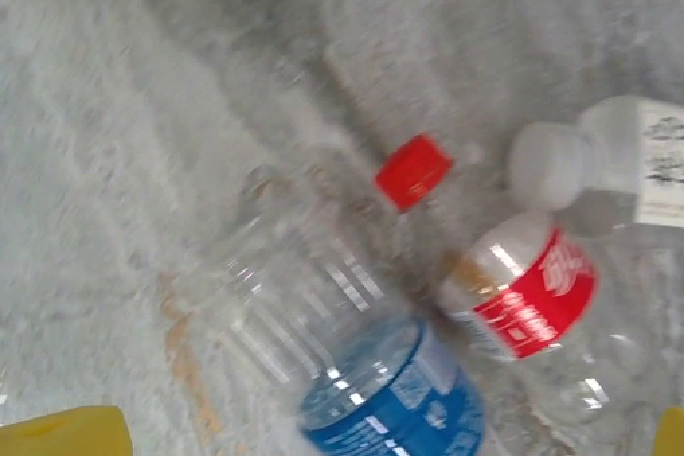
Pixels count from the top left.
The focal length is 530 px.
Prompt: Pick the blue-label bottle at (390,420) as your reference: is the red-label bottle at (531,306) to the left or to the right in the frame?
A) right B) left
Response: A)

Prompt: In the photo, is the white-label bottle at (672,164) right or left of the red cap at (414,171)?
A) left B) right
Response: B)

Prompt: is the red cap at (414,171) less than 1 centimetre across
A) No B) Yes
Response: A)

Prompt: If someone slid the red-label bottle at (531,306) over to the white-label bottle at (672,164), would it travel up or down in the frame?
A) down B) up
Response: B)

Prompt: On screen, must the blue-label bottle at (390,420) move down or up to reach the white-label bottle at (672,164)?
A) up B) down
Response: A)

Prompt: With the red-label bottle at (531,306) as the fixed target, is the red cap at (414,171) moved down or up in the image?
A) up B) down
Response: B)

